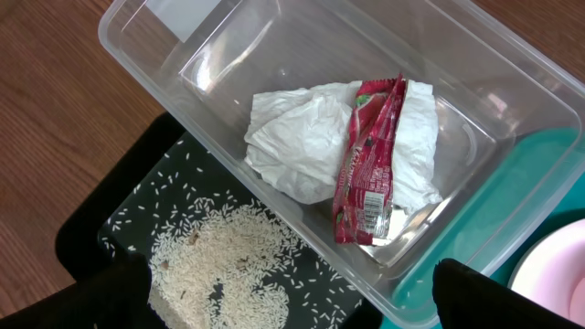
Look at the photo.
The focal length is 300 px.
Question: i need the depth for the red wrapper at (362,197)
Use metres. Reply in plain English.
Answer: From where the picture was taken, the red wrapper at (362,197) is about 0.240 m away.

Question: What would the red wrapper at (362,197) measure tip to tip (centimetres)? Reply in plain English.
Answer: The longest side of the red wrapper at (362,197) is approximately 12.5 cm.

